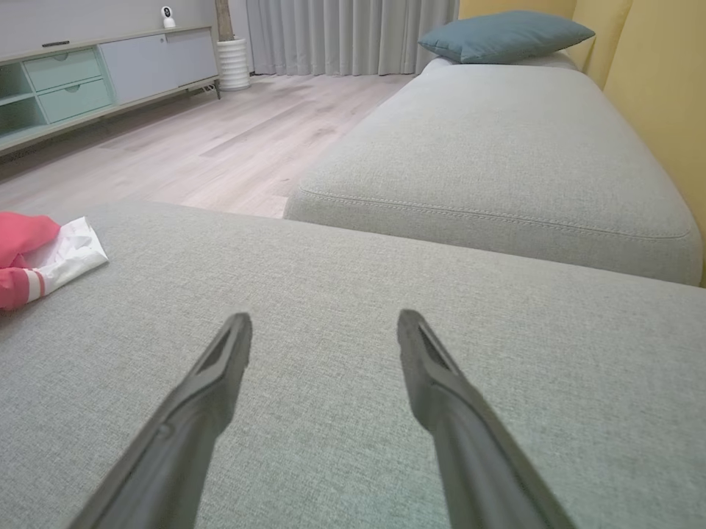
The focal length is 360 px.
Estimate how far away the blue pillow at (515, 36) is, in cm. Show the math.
True size ≈ 55.4 cm
Opposite edges: (426, 49), (586, 27)
Size in the image = √((586 - 426)² + (49 - 27)²) = 162 px
Distance from the camera = focal length · true size / size in the image = 360 · 55.4 / 162 = 123.1 cm
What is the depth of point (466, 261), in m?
0.31
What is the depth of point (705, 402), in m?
0.18
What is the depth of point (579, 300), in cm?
25.2
